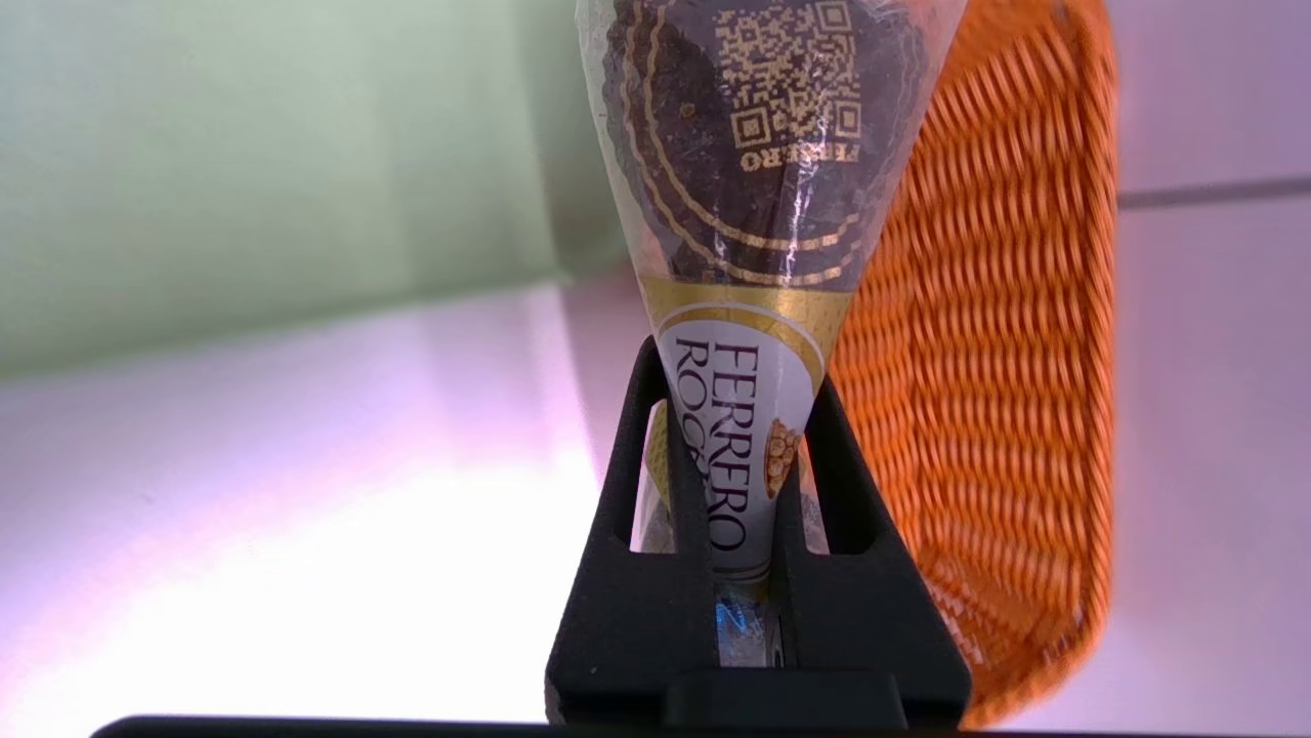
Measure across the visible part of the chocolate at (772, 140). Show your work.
True size ≈ 3.4 cm
Edges: (609, 131), (900, 148)
Size in pixels = √((900 - 609)² + (148 - 131)²) = 291 px
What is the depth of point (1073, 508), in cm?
29.2
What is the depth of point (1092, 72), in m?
0.24
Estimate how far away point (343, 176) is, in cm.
22.7
